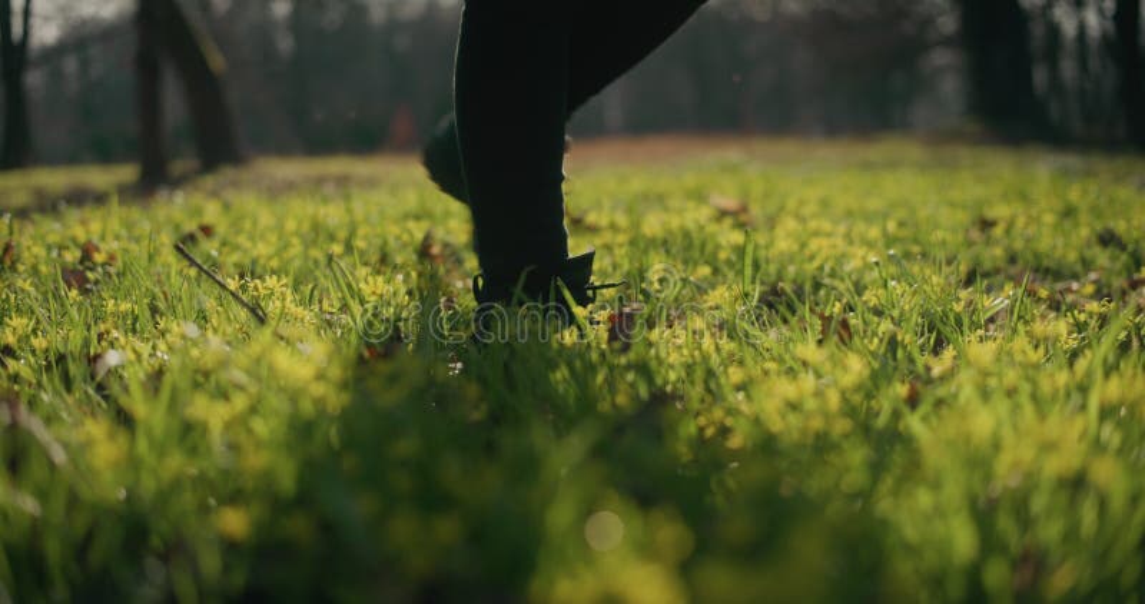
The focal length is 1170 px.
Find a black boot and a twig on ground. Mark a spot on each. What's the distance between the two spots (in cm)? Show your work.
Black boot: at (534, 301), depth ≈ 142.8 cm
Twig on ground: at (222, 284), depth ≈ 139.8 cm
Offset in the image plane ≈ 37.2 cm
Depth offset = 142.8 − 139.8 = 3.0 cm
Total distance = √(offset in the image plane² + depth offset²) = √(37.2² + 3.0²) = 37.3 cm
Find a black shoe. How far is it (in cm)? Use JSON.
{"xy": [546, 285], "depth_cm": 144.4}
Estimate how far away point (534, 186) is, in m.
1.41
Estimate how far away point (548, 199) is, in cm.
142.6
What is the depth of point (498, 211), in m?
1.41
